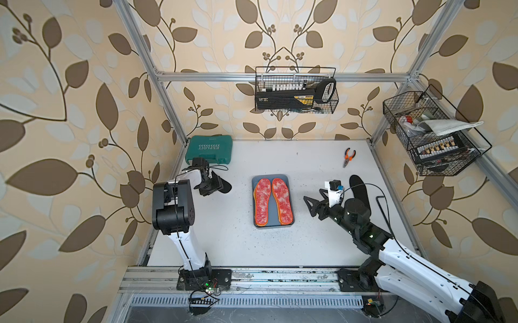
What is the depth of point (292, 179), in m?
1.055
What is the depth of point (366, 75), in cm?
93.2
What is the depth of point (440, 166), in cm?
69.1
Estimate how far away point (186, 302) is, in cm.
71.4
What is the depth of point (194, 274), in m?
0.648
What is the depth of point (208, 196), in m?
0.934
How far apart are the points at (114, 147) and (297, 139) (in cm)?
92.6
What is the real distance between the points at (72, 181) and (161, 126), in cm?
52.5
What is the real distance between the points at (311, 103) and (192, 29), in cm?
57.3
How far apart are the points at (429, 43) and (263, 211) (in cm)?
99.0
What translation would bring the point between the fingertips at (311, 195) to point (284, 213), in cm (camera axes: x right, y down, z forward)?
-9.4, 10.3, 12.4
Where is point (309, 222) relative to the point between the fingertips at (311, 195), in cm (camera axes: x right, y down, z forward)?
1.8, 14.5, 11.8
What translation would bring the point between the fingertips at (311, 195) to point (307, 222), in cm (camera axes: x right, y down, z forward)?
0.9, 14.6, 12.4
